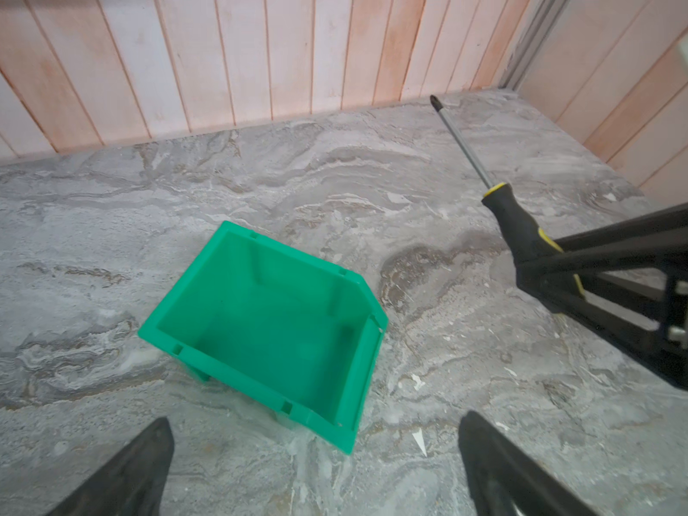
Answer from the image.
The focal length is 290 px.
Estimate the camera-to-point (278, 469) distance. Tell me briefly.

About 23.7cm from the camera.

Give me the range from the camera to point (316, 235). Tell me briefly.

About 37.6cm from the camera.

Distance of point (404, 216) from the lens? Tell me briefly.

41.9cm from the camera.

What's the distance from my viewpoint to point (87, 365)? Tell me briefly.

I'd say 25.1cm.

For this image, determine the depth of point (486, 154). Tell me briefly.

Looks like 52.8cm.

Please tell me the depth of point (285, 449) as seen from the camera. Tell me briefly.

Maybe 24.5cm.

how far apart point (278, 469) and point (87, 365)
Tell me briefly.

Looks like 20.2cm.

